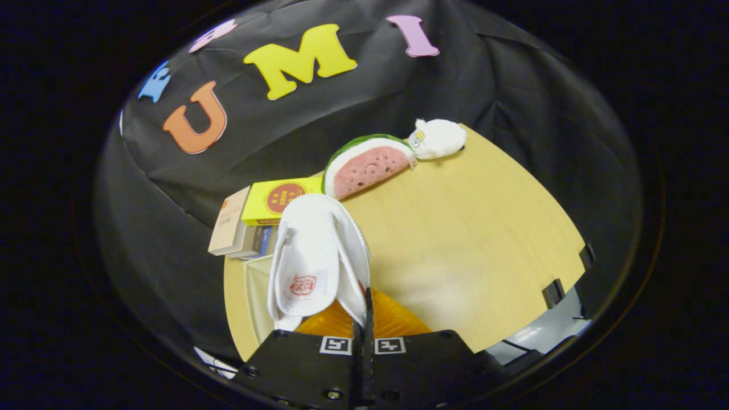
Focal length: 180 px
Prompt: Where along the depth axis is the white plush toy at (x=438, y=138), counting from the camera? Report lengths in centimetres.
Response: around 48.6 centimetres

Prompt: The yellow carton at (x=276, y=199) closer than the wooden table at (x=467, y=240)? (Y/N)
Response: N

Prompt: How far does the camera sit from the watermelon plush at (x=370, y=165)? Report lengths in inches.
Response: around 19.2 inches

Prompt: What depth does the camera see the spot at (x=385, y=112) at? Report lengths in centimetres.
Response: around 65.0 centimetres

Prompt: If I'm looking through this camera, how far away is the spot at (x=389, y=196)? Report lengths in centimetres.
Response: around 52.9 centimetres

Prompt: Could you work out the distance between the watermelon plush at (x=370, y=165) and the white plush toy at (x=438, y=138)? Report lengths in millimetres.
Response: around 231 millimetres

